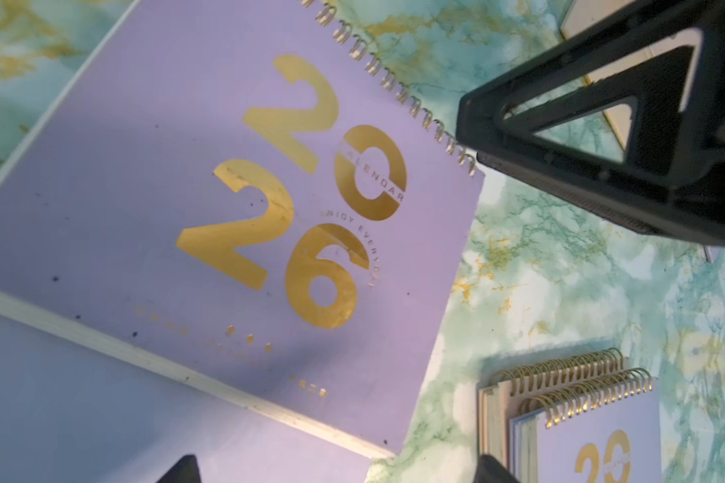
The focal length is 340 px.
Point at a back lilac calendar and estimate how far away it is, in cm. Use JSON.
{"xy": [222, 222], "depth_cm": 11.0}
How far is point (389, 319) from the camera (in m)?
0.141
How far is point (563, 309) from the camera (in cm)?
23.2
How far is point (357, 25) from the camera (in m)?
0.152
